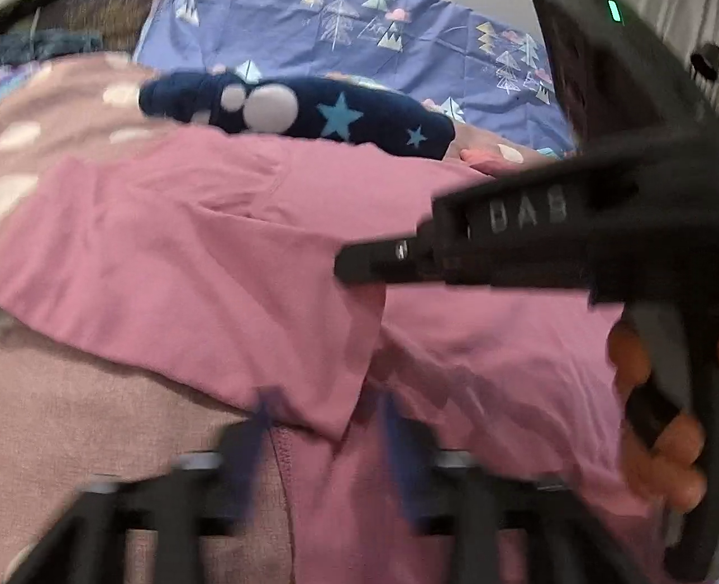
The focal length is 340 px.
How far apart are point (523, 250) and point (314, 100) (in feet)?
1.14

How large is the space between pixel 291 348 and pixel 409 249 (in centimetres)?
6.4

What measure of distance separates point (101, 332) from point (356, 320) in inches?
4.48

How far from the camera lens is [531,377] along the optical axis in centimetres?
17.2

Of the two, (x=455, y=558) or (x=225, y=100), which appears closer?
(x=455, y=558)

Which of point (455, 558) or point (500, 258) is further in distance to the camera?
point (500, 258)

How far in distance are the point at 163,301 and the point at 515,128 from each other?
114.9cm

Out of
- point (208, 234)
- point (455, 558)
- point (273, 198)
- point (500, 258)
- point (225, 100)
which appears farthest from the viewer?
point (225, 100)

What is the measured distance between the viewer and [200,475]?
68mm

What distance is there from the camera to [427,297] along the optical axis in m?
0.19

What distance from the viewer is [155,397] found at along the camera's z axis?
0.365 ft

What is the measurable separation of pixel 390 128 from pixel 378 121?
0.02 meters

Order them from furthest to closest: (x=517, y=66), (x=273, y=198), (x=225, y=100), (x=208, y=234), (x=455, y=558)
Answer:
(x=517, y=66)
(x=225, y=100)
(x=273, y=198)
(x=208, y=234)
(x=455, y=558)

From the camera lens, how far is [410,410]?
0.14 metres

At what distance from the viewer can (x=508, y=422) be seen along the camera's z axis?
147 mm

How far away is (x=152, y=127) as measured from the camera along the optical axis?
0.34 m

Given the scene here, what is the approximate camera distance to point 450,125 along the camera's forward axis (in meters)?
0.38

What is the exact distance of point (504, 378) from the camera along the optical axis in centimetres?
16.6

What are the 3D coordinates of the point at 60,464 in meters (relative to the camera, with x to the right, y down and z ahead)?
(-0.109, 0.063, 0.077)

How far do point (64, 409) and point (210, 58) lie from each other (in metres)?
0.92

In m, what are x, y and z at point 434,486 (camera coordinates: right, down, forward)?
(0.020, 0.048, 0.074)

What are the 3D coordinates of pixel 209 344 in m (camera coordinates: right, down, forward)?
(-0.062, 0.022, 0.133)
